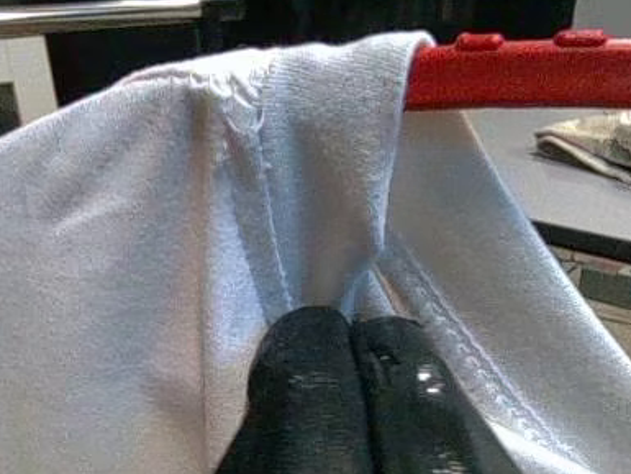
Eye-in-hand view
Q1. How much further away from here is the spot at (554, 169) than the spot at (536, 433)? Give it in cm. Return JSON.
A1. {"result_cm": 70.5}

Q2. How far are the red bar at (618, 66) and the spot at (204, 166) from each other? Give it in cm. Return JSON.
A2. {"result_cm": 5.9}

